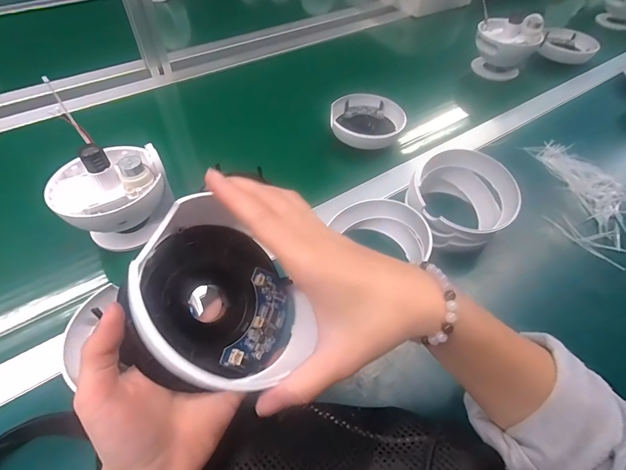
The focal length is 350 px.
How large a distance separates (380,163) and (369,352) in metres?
0.95

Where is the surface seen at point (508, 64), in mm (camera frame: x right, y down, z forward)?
(387, -339, 687)

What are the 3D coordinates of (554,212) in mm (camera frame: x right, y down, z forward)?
(323, -30, 472)

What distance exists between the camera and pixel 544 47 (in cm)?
70.1

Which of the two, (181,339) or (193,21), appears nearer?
(181,339)

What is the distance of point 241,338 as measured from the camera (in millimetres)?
227

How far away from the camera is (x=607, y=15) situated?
2.873 ft

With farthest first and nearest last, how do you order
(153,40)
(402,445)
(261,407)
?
(153,40), (402,445), (261,407)

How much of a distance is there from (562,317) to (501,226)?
0.449 feet

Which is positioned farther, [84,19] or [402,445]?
[84,19]

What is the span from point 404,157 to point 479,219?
59.5 centimetres

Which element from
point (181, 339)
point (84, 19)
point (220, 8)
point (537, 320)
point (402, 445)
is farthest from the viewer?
point (220, 8)

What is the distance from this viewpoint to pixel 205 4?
3.900ft

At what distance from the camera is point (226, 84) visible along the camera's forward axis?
109.0 cm

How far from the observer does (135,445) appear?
0.608 ft

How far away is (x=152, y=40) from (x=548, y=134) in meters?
0.82

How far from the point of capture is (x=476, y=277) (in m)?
0.46

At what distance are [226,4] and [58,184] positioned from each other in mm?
1118

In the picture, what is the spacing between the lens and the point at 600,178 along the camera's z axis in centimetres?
50.9

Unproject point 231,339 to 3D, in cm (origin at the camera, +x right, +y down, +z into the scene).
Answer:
(-5.3, 6.8, 23.0)

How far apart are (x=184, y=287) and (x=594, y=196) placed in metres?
0.55

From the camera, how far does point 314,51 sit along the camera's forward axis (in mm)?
991

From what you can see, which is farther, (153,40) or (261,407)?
(153,40)
